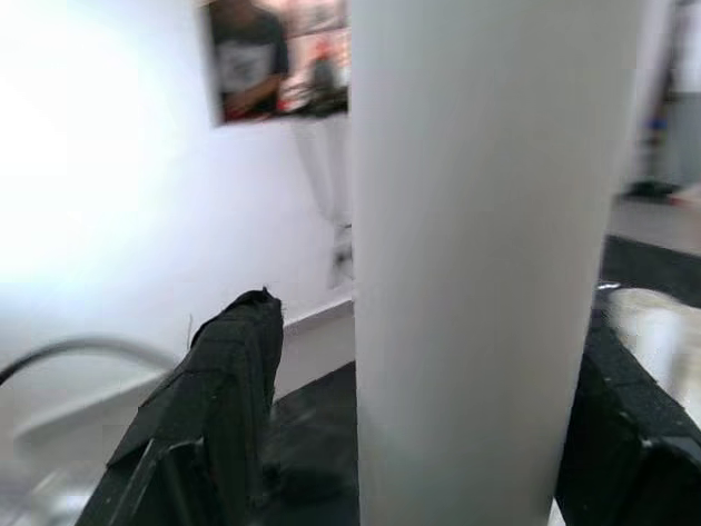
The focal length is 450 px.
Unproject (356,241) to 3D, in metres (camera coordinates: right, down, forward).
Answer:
(0.001, -0.003, 0.070)

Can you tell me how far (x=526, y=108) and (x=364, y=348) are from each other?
1.65 inches

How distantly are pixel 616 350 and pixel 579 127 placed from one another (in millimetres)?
40

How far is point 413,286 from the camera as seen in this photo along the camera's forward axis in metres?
0.061

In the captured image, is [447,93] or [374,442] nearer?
[447,93]

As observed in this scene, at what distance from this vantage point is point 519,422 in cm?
6.4

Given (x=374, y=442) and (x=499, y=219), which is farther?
(x=374, y=442)

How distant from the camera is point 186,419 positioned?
0.208ft

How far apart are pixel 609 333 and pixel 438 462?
3.7cm

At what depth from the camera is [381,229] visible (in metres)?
0.063

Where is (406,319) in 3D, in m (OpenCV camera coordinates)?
(0.008, 0.008, 0.064)

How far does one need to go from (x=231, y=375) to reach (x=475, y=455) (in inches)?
1.53

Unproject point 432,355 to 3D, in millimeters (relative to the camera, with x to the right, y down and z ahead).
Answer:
(11, 13, 63)

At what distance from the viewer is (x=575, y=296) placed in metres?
0.060

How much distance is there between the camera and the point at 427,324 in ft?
0.202

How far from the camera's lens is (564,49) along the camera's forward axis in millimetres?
50

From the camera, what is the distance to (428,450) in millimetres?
68

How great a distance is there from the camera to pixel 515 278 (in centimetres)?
5.7

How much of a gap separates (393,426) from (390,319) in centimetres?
1.8
